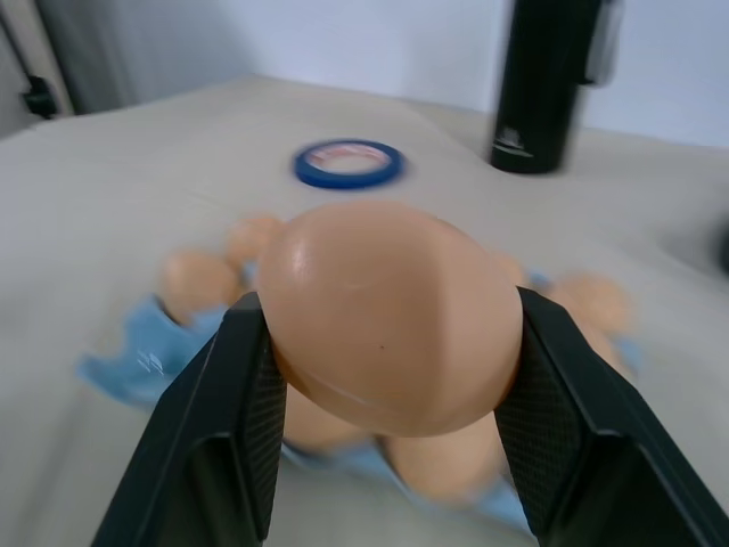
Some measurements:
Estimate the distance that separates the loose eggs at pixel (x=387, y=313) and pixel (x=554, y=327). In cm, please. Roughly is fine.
3 centimeters.
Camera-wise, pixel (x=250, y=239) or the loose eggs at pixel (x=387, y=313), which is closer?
The loose eggs at pixel (x=387, y=313).
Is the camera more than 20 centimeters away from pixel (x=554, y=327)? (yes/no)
No.
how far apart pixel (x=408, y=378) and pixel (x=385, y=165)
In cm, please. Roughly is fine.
43 centimeters.
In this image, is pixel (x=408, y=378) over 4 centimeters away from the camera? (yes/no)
Yes.
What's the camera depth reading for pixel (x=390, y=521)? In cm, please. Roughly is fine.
15 centimeters.
